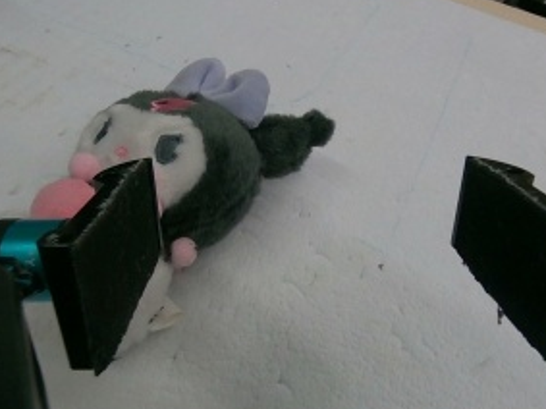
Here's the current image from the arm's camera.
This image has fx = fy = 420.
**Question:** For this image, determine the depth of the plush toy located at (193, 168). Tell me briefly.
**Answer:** The estimated depth of the plush toy located at (193, 168) from the camera is 5.4 in.

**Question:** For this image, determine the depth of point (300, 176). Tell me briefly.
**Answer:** The estimated depth of point (300, 176) from the camera is 8.0 in.

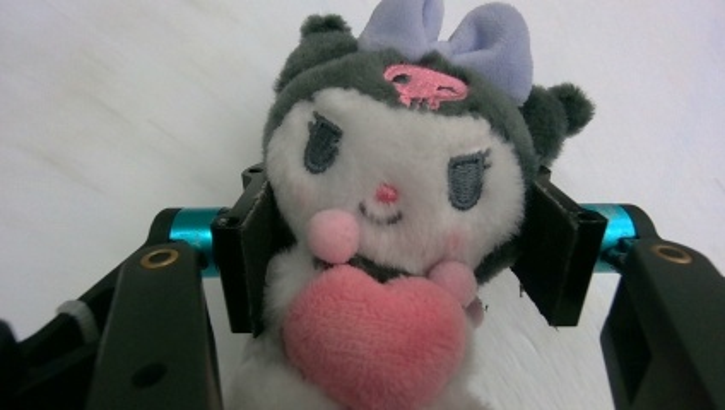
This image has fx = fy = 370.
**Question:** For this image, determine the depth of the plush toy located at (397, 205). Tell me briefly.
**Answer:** The estimated depth of the plush toy located at (397, 205) from the camera is 3.0 in.

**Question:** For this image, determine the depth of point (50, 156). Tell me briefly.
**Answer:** The estimated depth of point (50, 156) from the camera is 5.5 in.

